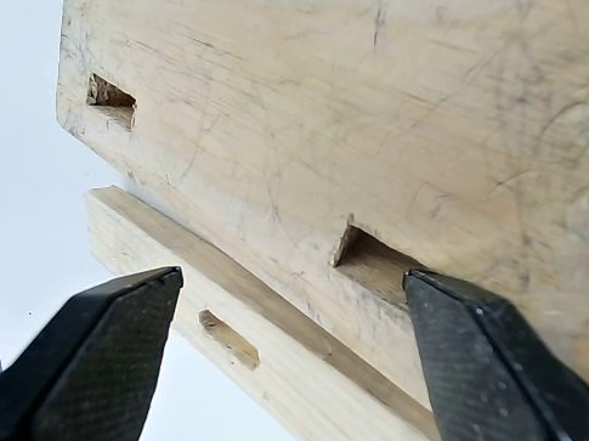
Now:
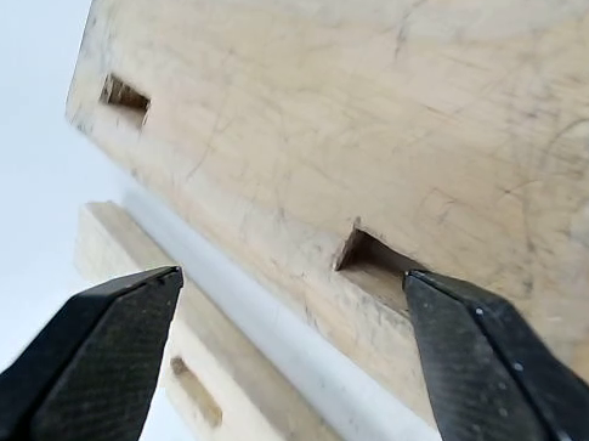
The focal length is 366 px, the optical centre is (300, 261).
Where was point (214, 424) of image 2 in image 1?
[252, 366]
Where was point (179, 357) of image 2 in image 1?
[206, 311]
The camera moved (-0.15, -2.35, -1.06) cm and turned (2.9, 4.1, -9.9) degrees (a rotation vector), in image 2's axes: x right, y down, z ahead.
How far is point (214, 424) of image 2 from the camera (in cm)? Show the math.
Same point in image 1: (252, 366)
Lens distortion: small
Without the rotation = (252, 366) rotated by (-2.9, -4.1, 9.9) degrees = (205, 375)
Shift in y = 375 − 424 = -49 px
Pixels from centre = 375 − 261 = 114 px
Depth = (focal length × move down − pixels from centre × move ahead) ÷ shift = (366 × (-2.35) − 114 × (-1.06)) ÷ (-49) = (-860.1 − (-120.84)) ÷ (-49) = -739.26 ÷ (-49) = 15.1 cm
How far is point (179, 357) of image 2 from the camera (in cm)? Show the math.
Same point in image 1: (206, 311)
Lens distortion: small
Without the rotation = (206, 311) rotated by (-2.9, -4.1, 9.9) degrees = (168, 311)
Shift in y = 311 − 357 = -46 px
Pixels from centre = 311 − 261 = 50 px
Depth = (focal length × move down − pixels from centre × move ahead) ÷ shift = (366 × (-2.35) − 50 × (-1.06)) ÷ (-46) = (-860.1 − (-53)) ÷ (-46) = -807.1 ÷ (-46) = 17.5 cm
